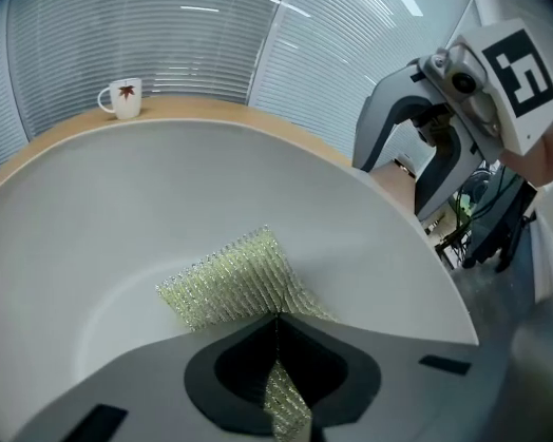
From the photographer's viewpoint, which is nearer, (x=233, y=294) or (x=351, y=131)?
(x=233, y=294)

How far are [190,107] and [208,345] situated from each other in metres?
0.60

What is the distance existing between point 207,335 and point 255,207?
0.321 ft

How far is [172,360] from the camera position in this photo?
0.139ft

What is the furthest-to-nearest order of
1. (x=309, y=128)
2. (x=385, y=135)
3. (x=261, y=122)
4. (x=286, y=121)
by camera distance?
(x=309, y=128)
(x=286, y=121)
(x=261, y=122)
(x=385, y=135)

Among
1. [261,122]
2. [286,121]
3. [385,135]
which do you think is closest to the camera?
[385,135]

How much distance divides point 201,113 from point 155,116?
12.2cm

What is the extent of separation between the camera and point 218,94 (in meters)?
0.59

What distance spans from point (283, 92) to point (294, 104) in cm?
9.7

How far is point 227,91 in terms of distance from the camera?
600 millimetres

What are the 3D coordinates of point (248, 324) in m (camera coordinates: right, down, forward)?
(-0.017, 0.061, 0.082)

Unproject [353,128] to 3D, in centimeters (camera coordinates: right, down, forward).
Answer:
(52.6, -65.0, 97.7)

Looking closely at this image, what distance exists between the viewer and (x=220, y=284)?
11.2 centimetres

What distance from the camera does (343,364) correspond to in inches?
1.87

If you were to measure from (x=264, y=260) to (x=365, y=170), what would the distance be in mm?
117

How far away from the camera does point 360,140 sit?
0.12 meters

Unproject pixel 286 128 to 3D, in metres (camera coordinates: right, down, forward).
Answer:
(0.033, -0.298, 0.477)

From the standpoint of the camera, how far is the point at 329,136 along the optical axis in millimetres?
974

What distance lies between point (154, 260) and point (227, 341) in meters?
0.09

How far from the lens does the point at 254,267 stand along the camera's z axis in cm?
12.1

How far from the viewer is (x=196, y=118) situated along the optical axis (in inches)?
13.52

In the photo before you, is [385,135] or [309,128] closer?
[385,135]

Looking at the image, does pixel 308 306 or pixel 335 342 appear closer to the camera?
pixel 335 342
